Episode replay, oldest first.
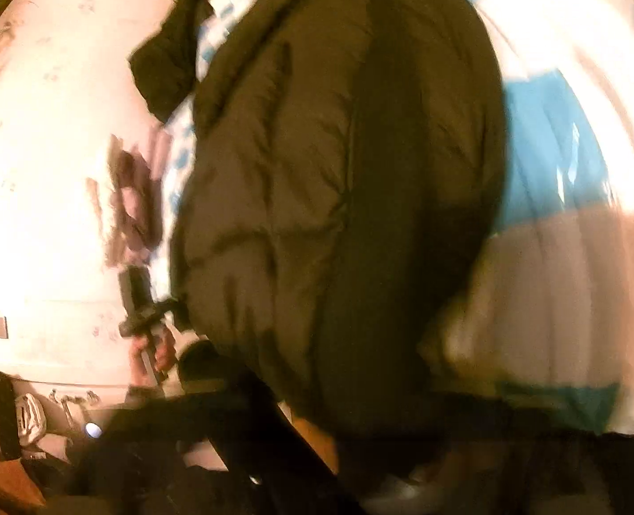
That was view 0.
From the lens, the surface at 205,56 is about 60.7 centimeters away.
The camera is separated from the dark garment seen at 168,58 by 67.5 centimeters.
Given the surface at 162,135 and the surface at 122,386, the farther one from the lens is the surface at 122,386.
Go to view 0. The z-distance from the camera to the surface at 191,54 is 68.2 centimeters.
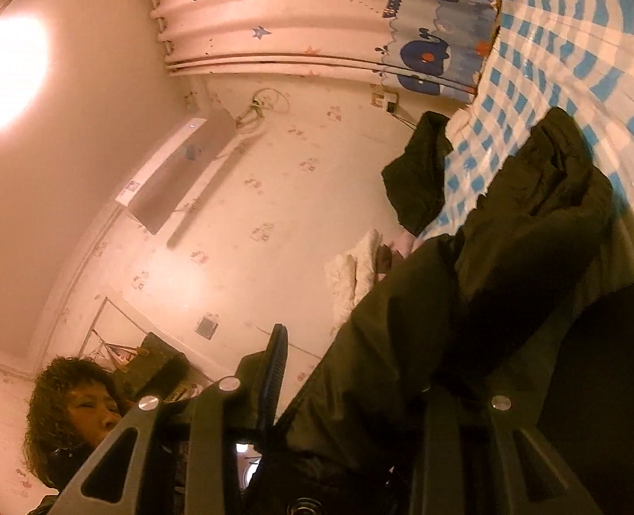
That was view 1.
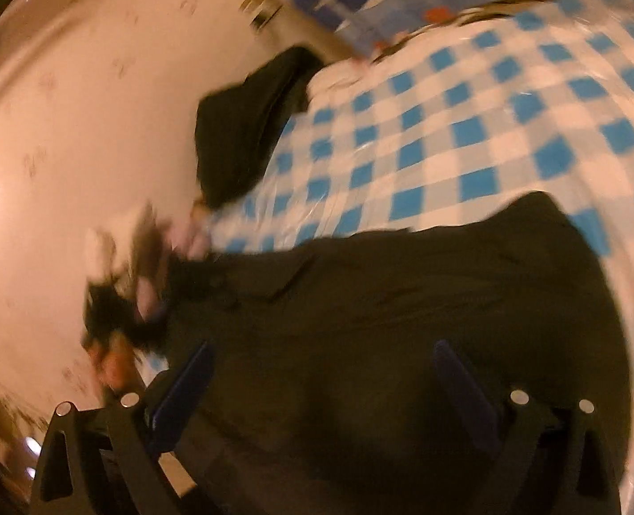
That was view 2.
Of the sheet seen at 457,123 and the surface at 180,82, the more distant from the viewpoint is the surface at 180,82.
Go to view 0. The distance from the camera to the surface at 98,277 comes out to 69.5 centimeters.
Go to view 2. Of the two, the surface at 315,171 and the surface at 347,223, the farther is the surface at 315,171.
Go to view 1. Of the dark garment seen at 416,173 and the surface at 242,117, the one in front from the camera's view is the dark garment seen at 416,173.
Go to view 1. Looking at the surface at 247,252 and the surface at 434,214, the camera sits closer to the surface at 434,214.
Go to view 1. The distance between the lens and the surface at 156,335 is 108.5 centimeters.
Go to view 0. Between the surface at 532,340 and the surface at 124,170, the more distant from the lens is the surface at 124,170.
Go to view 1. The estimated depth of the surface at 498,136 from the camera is 67.6 centimeters.
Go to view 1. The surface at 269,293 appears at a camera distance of 117.4 centimeters.
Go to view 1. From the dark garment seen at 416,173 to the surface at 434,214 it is 21.8 centimeters.
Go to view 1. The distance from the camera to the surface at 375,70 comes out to 106.8 centimeters.
